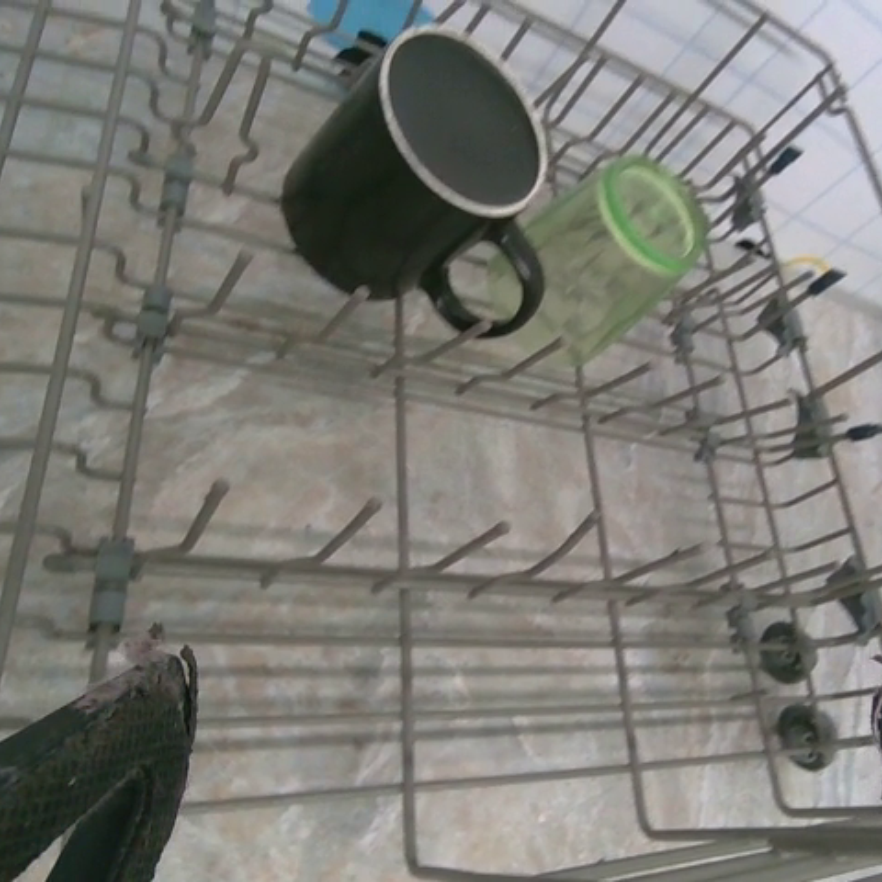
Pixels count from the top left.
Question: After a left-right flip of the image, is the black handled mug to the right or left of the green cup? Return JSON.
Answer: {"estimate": "right"}

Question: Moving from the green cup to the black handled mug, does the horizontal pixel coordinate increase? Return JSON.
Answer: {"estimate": "no"}

